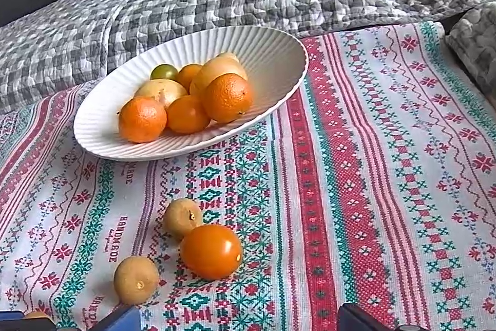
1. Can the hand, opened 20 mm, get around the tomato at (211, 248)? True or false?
false
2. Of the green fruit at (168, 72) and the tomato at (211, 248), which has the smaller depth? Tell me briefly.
The tomato.
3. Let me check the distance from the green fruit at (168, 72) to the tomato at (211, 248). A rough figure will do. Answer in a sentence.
The distance is about 207 mm.
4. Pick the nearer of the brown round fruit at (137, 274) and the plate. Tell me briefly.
Looks like the brown round fruit.
